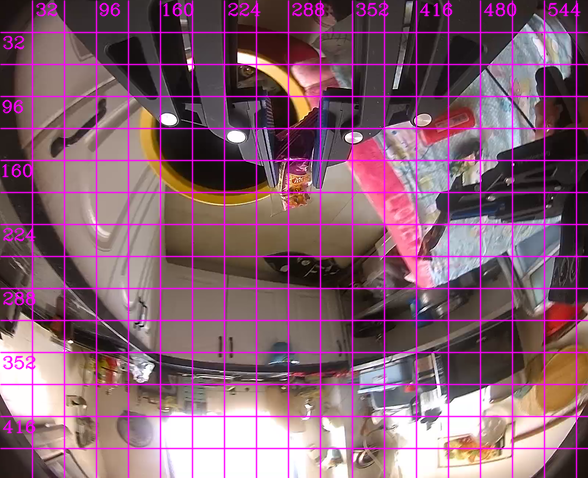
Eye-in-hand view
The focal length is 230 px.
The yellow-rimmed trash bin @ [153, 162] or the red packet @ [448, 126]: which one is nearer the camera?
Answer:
the red packet
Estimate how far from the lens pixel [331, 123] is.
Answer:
71 millimetres
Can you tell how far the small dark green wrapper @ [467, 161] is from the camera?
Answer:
276 millimetres
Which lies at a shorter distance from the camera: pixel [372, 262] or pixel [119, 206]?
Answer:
pixel [119, 206]
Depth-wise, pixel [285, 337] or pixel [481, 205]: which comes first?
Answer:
pixel [481, 205]
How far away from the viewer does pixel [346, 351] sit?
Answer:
1436 millimetres
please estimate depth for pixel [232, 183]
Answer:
402 millimetres
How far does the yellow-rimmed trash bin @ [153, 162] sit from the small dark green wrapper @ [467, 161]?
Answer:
517 millimetres
